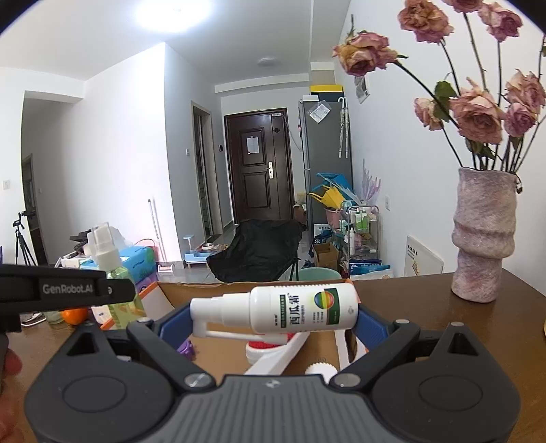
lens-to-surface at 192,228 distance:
3.1 m
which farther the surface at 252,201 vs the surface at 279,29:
the surface at 252,201
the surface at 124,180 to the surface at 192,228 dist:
1.1 m
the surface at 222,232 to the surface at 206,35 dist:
2.9 m
